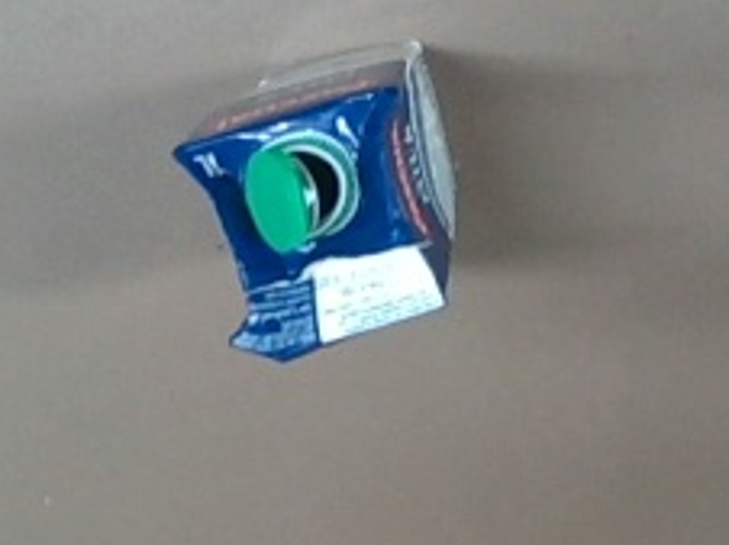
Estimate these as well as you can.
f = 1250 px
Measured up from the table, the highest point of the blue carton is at 0.207m.
